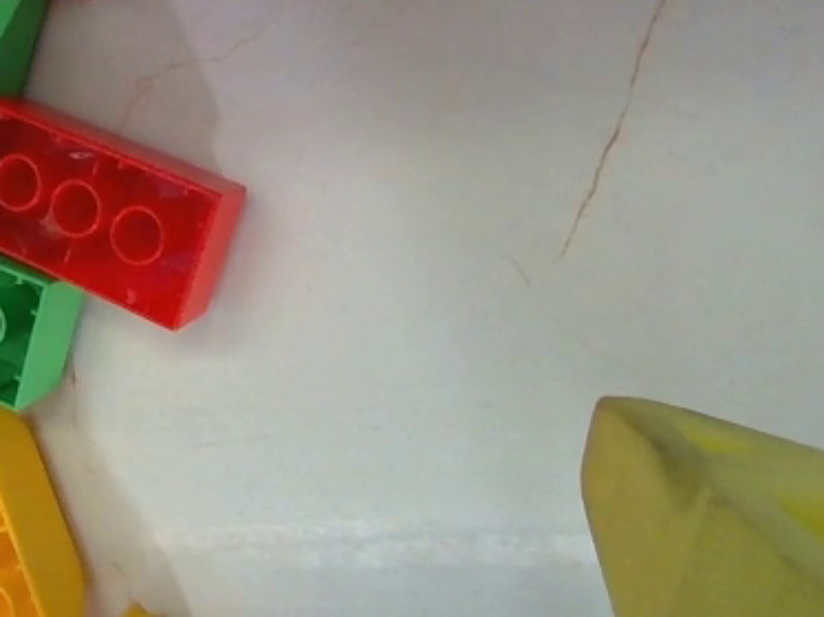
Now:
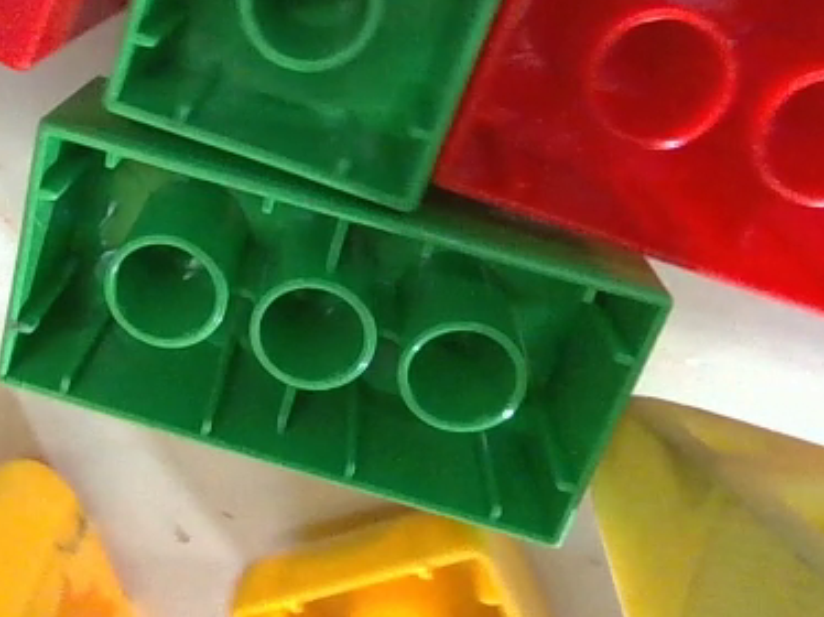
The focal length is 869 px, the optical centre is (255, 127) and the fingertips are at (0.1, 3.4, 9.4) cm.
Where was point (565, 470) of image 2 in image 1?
[17, 369]
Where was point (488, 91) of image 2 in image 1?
out of view
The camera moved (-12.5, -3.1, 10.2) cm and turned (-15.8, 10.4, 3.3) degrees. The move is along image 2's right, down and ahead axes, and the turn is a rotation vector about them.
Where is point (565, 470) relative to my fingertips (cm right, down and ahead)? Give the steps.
Match in image 1: (17, 369)
Lens distortion: small
With the camera's turn undone = (17, 369) rotated by (15.8, -10.4, -3.3) degrees = (-142, 149)
Parallax in x = -142 - 565 = -707 px
Pixels from centre = -142 - 255 = -397 px
Depth = (focal length * move right - pixels from centre * move ahead) / parallax = (869 * (-12.5) - (-397) * 10.2) / (-707) = (-10862.5 - (-4049.4)) / (-707) = -6813.1 / (-707) = 9.6 cm
Right of the camera = (x - centre x) * depth / focal length = (565 - 255) * 9.6 / 869 = 3.4 cm
Down from the camera = (y - centre y) * depth / focal length = (470 - 127) * 9.6 / 869 = 3.8 cm
Offset = (right, down, depth) - fingertips = (3.4, 3.8, 9.6) - (0.1, 3.4, 9.4) = (3.3, 0.4, 0.2) cm
Is that point where the fingertips would close? maybe
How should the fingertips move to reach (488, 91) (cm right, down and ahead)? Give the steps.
Match in image 1: out of view, so can't triangulate
Estimated depth: about 7.9 cm
Right of the camera = (x - centre x) * depth / focal length = (488 - 255) * 7.9 / 869 = 2.1 cm
Down from the camera = (y - centre y) * depth / focal length = (91 - 127) * 7.9 / 869 = -0.3 cm
Offset = (right, down, depth) - fingertips = (2.1, -0.3, 7.9) - (0.1, 3.4, 9.4) = (2.0, -3.7, -1.5) cm
Is that point where the fingertips would close? no
